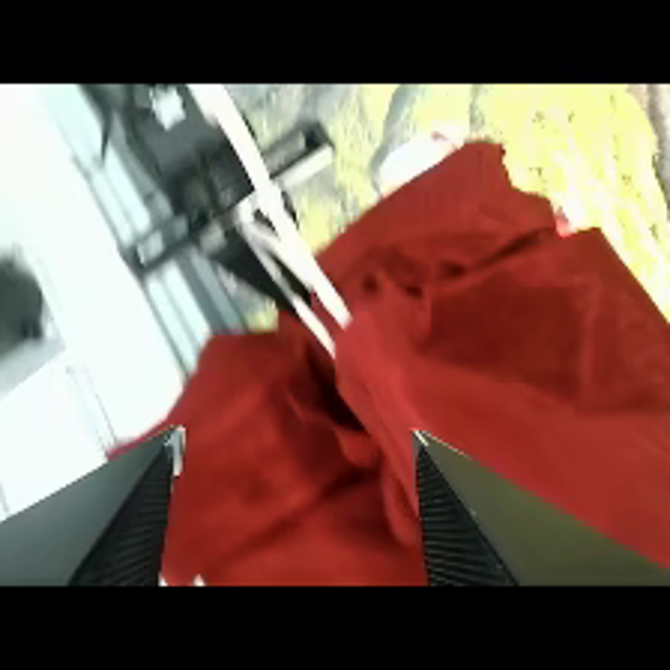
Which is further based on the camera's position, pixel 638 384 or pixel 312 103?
pixel 312 103

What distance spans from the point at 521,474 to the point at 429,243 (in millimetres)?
184

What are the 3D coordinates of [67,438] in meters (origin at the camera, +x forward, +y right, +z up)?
(0.630, -0.206, -0.061)

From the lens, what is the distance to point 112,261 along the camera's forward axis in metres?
0.666

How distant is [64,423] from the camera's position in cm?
63.7

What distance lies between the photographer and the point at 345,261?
534 mm

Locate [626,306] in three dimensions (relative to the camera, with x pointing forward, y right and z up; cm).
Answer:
(45.1, 22.0, 4.3)

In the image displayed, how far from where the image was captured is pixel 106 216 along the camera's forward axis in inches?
27.01

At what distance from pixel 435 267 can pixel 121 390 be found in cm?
30.2

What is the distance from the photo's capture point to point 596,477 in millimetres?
408

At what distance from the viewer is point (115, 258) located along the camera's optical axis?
26.18 inches

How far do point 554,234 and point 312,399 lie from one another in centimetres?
21.0

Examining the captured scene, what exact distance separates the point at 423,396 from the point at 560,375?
4.17 inches

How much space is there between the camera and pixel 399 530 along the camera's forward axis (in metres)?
0.480

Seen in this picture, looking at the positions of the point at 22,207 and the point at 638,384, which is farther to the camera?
the point at 22,207

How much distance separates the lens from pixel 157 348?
618 mm

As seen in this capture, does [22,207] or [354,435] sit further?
[22,207]

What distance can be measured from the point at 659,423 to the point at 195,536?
0.323 m

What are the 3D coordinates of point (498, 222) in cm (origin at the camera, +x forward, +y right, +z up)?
(48.6, 14.6, 10.6)

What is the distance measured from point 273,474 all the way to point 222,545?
6.5 cm

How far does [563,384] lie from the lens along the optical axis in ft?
1.490
